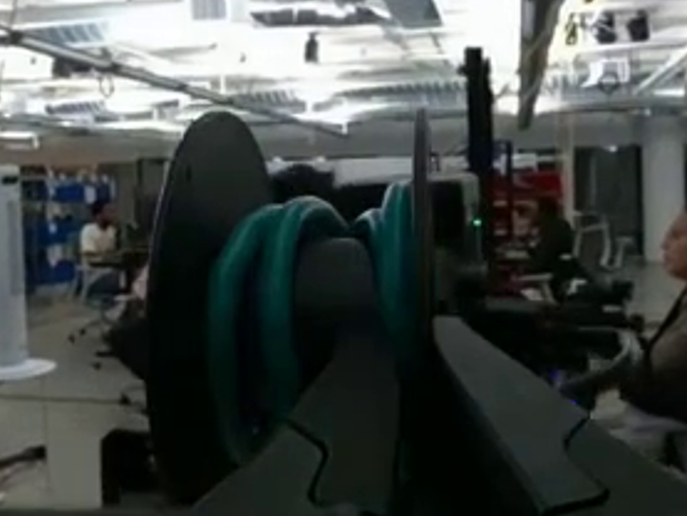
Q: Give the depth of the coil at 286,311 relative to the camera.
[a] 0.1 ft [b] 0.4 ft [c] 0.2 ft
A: [b]
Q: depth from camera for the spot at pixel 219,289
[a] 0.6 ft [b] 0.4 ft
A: [b]
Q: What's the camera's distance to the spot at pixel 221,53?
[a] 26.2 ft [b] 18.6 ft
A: [b]
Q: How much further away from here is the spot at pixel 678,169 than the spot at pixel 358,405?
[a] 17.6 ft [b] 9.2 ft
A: [a]
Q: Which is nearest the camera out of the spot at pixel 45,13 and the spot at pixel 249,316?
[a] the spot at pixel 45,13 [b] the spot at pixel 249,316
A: [b]
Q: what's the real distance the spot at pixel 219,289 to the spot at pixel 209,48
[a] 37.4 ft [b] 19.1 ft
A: [b]
